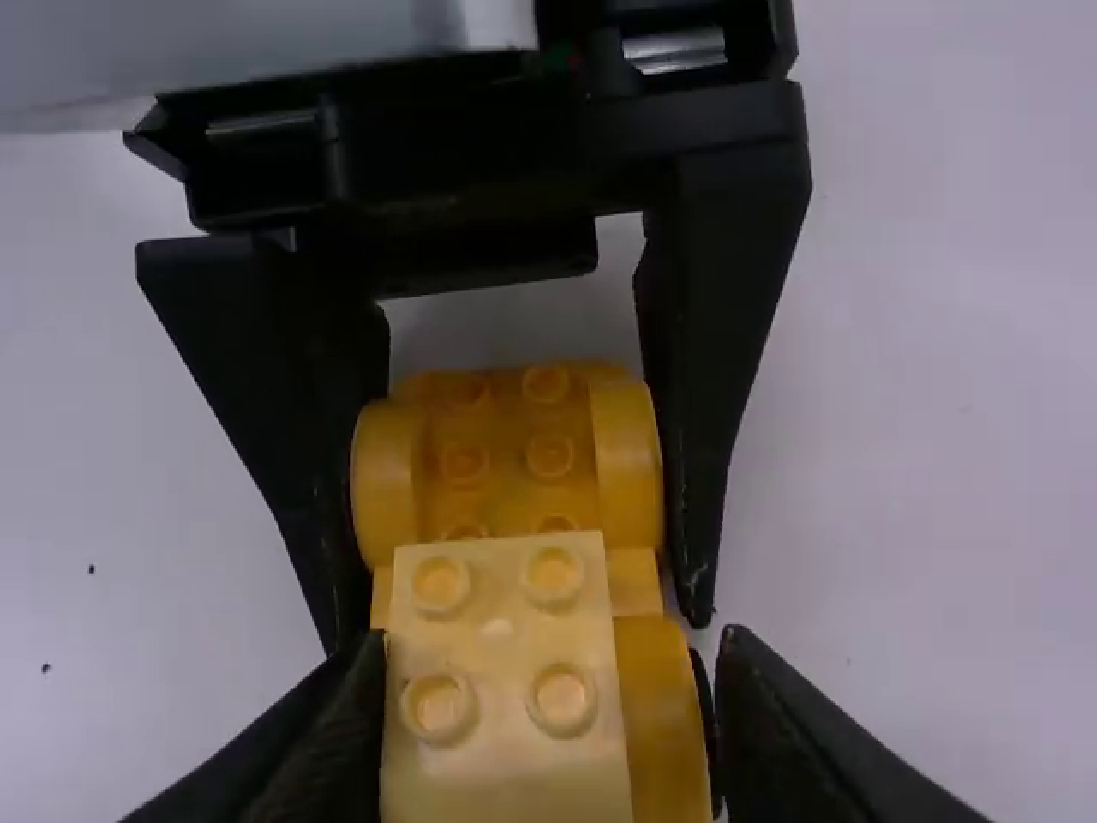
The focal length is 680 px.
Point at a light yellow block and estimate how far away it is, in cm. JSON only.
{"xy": [504, 724], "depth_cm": 8.7}
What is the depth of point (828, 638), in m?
0.13
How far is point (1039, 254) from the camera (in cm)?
17.4
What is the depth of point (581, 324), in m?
0.17
